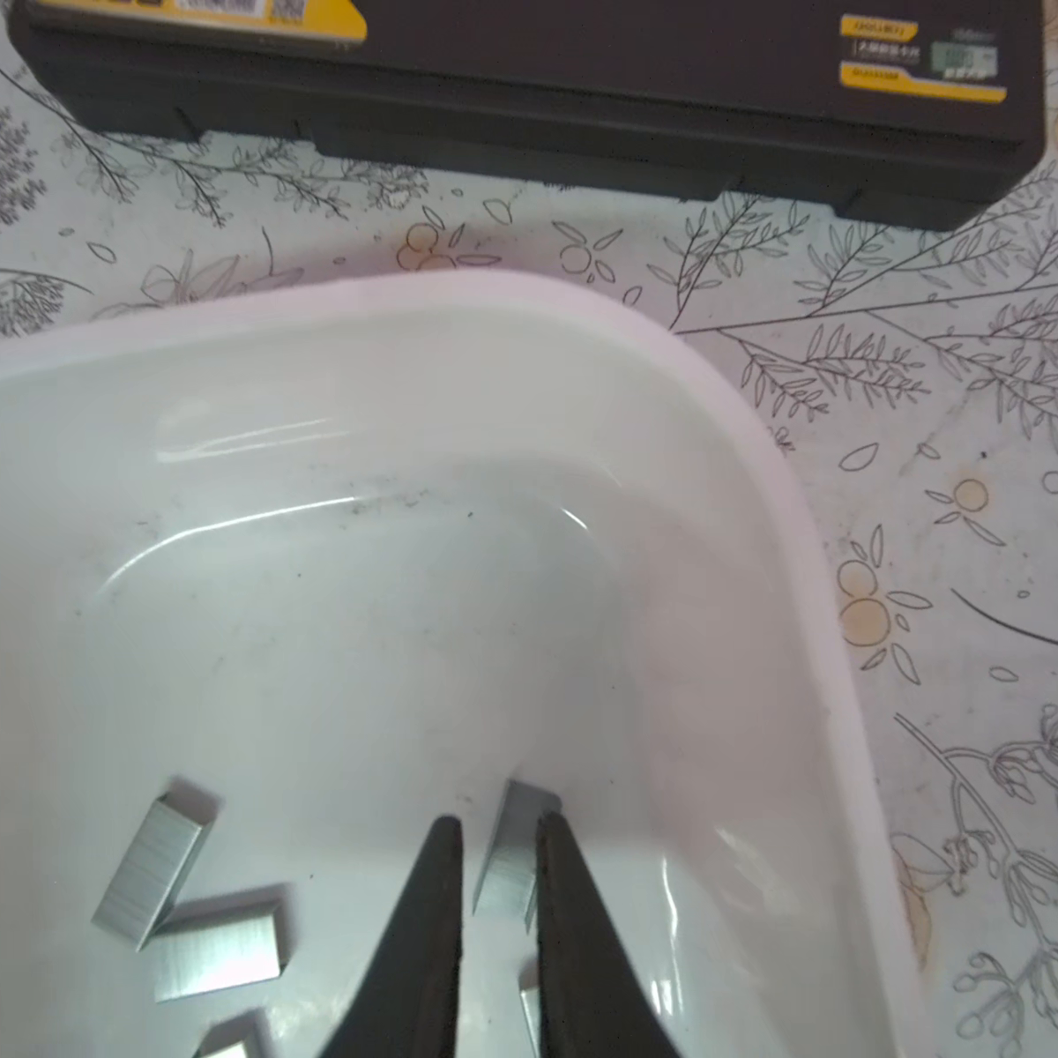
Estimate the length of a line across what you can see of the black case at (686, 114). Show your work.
Real size ≈ 23.9 cm
Edges: (73, 114), (1043, 114)
Size in pixels = 1043 - 73 = 970 px
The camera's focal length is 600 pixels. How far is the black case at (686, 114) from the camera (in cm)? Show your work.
Depth = focal length * real size / size in pixels = 600 * 23.9 / 970 = 14.8 cm
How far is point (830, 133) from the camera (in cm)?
13.8
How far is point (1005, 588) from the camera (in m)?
0.15
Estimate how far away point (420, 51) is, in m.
0.14
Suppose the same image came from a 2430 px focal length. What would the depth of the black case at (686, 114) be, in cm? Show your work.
Depth = focal length * real size / size in pixels = 2430 * 23.9 / 970 = 59.9 cm
